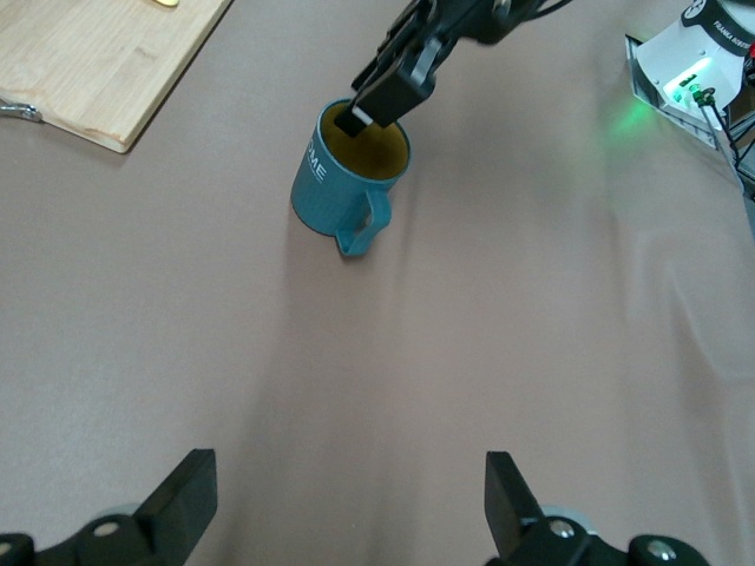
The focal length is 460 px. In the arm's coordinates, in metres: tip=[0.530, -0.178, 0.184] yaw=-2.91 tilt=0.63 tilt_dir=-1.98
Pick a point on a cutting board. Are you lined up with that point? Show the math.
Cutting board: at (96, 64)
Where the gripper would land if lowered straight down: (262, 472)
Gap right in the image: about -0.167 m
Gap up in the image: about 0.318 m
Image right, in the arm's axes = (cos(yaw), sin(yaw)) = (cos(-2.91), sin(-2.91)) = (-0.973, -0.230)
Image up, in the arm's axes = (-sin(yaw), cos(yaw)) = (0.230, -0.973)
Move = gap right * image right + gap up * image up = -0.167 * (-0.973, -0.230) + 0.318 * (0.230, -0.973) = (0.236, -0.271) m
Target = tip + move = (0.530, -0.178) + (0.236, -0.271) = (0.766, -0.449) m
Distance to move = sqrt(0.236^2 + (-0.271)^2) = 0.359 m
Lined up (within 0.02 m)? 0.359 >= 0.02, so no
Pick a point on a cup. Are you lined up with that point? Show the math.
Cup: at (347, 176)
Where the gripper would land if lowered straight down: (262, 472)
Gap right in the image: about 0.033 m
Gap up in the image: about 0.208 m
Image right, in the arm's axes = (cos(yaw), sin(yaw)) = (cos(-2.91), sin(-2.91)) = (-0.973, -0.230)
Image up, in the arm's axes = (-sin(yaw), cos(yaw)) = (0.230, -0.973)
Move = gap right * image right + gap up * image up = 0.033 * (-0.973, -0.230) + 0.208 * (0.230, -0.973) = (0.016, -0.210) m
Target = tip + move = (0.530, -0.178) + (0.016, -0.210) = (0.546, -0.388) m
Distance to move = sqrt(0.016^2 + (-0.210)^2) = 0.211 m
Lined up (within 0.02 m)? 0.211 >= 0.02, so no
